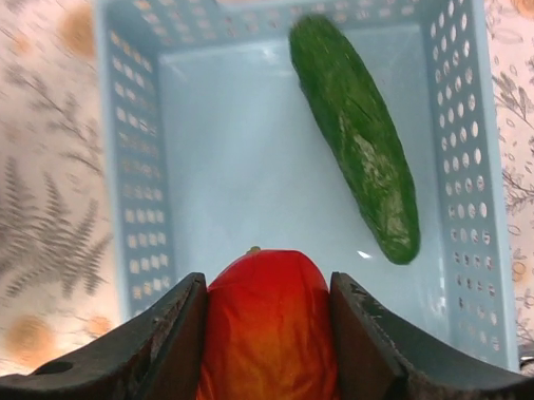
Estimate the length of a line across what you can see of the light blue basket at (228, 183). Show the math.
True size ≈ 21.2 cm
Opposite edges: (109, 189), (500, 158)
Size in pixels = sqrt((500 - 109)^2 + (189 - 158)^2) = 392 px
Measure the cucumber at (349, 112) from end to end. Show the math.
True size ≈ 16.7 cm
Opposite edges: (303, 17), (417, 250)
Size in pixels = sqrt((417 - 303)^2 + (250 - 17)^2) = 259 px
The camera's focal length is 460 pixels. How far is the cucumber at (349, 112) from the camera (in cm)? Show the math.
Distance from the camera = focal length * true size / size in pixels = 460 * 16.7 / 259 = 29.7 cm
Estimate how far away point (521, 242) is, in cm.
31.7
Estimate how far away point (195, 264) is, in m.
0.334
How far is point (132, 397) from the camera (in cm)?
7.0
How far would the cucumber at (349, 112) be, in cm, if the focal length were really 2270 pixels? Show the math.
Distance from the camera = focal length * true size / size in pixels = 2270 * 16.7 / 259 = 146.4 cm
